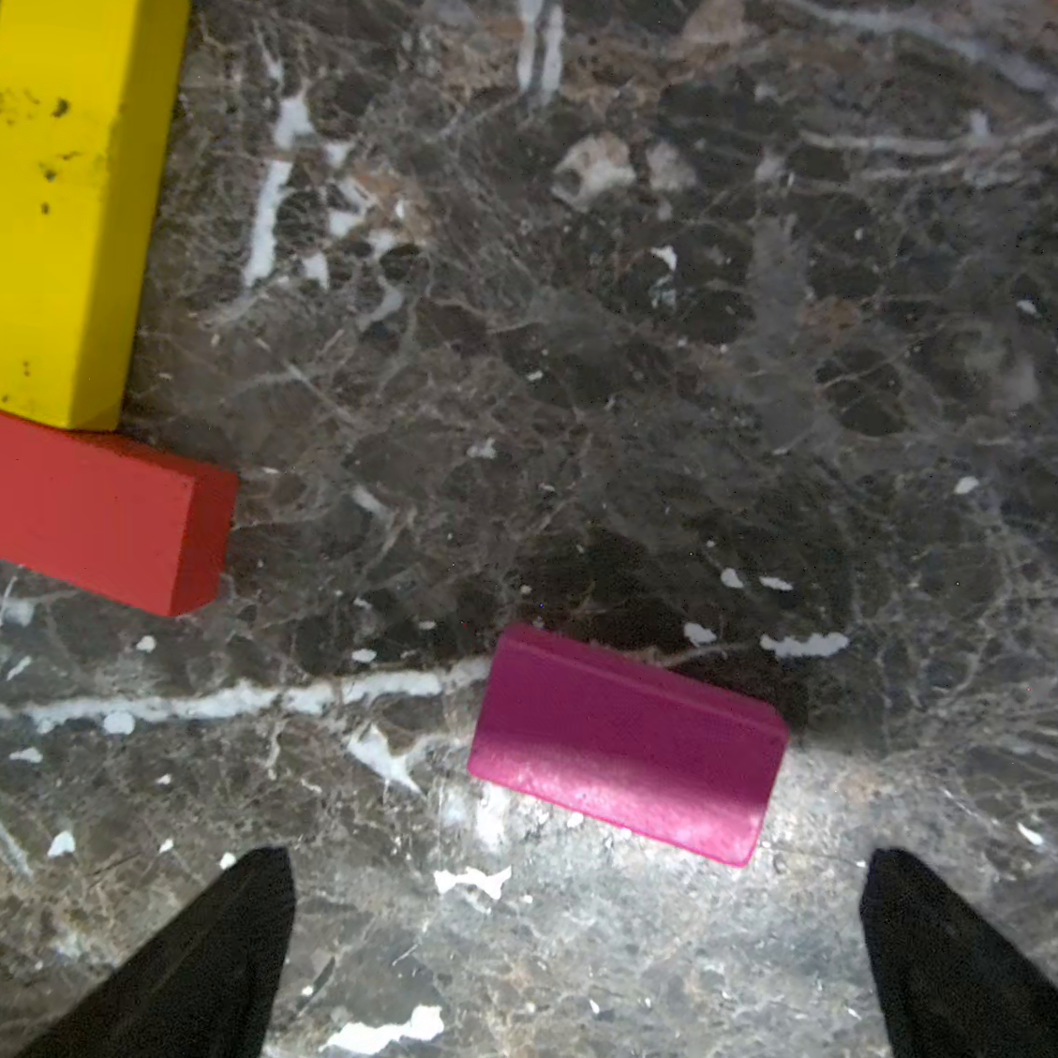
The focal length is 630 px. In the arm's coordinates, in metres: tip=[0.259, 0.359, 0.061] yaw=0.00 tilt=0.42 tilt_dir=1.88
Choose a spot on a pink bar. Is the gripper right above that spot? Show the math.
Pink bar: pixel (626, 740)
Spot straight below the gripper: (598, 771)
Offset right in the picture ≈ 0.005 m
Offset up in the picture ≈ 0.006 m
Picture right, in the arm's axes = (cos(yaw), sin(yaw)) = (cos(0.00), sin(0.00)) = (1.000, 0.000)
Picture up, in the arm's axes = (-sin(yaw), cos(yaw)) = (0.000, 1.000)
Move = offset right × picture right + offset up × picture up = 0.005 × (1.000, 0.000) + 0.006 × (0.000, 1.000) = (0.005, 0.006) m
New position = tip + move = (0.259, 0.359) + (0.005, 0.006) = (0.264, 0.365) m
Length of the move = √(0.005² + 0.006²) = 0.008 m
Lined up (within 0.02 m)? 0.008 < 0.02, so yes
